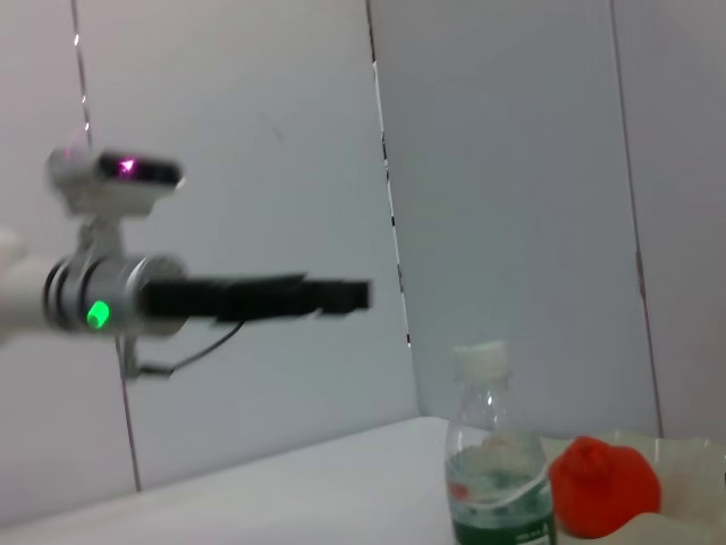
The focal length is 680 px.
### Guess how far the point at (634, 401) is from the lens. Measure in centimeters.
73.3 cm

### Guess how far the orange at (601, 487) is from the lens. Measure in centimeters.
51.6 cm

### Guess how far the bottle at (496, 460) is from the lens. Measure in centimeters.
39.7 cm

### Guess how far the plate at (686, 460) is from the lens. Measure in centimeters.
56.4 cm

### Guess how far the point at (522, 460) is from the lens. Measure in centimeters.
39.7 cm

